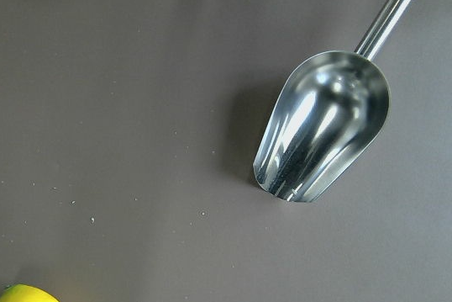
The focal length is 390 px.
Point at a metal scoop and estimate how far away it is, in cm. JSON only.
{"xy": [331, 108], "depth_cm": 37.4}
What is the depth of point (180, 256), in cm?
39.5
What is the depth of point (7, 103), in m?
0.405
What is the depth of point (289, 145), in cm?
37.6
